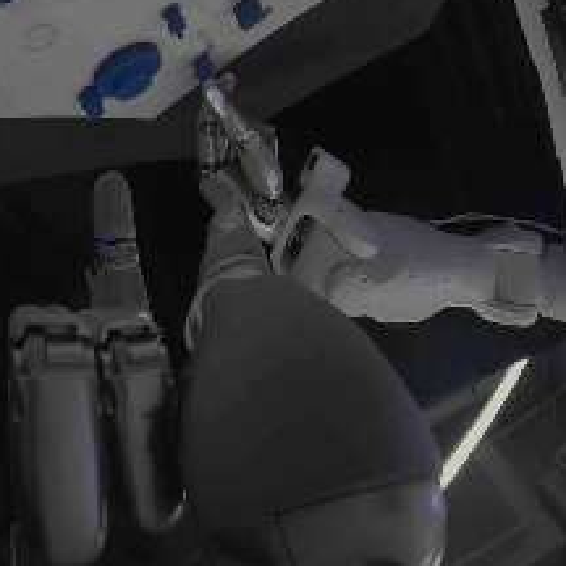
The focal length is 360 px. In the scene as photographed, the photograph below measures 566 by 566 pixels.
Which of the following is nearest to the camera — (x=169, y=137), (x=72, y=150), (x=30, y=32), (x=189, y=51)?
(x=30, y=32)

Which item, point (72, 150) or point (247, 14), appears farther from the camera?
point (72, 150)

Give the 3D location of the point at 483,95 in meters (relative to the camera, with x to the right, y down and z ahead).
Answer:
(0.872, -0.604, 1.323)

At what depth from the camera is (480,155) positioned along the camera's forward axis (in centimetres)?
136.7

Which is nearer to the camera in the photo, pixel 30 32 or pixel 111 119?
pixel 30 32

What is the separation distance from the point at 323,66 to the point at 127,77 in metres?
0.442

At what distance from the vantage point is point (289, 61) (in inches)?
19.16

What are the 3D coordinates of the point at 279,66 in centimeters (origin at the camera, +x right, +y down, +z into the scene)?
(0.4, -25.7, 49.4)

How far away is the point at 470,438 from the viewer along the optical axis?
1.531 meters

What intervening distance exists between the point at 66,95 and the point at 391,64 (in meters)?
1.337

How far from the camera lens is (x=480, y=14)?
121.7 cm

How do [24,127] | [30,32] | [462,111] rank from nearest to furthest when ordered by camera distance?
1. [30,32]
2. [24,127]
3. [462,111]

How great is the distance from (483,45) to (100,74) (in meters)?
1.593

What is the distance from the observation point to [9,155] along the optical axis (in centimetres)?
27.2

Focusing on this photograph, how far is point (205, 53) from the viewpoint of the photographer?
12.72 inches

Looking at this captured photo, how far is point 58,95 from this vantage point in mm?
237

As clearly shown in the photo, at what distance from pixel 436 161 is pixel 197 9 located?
1.317 meters

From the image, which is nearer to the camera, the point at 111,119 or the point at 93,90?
the point at 93,90

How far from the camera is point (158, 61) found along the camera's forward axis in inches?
10.35

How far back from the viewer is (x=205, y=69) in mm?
326

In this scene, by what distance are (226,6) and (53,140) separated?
21.7 centimetres

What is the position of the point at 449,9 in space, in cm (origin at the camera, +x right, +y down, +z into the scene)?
(75.0, -88.9, 126.9)

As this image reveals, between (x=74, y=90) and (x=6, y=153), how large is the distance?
0.103 meters
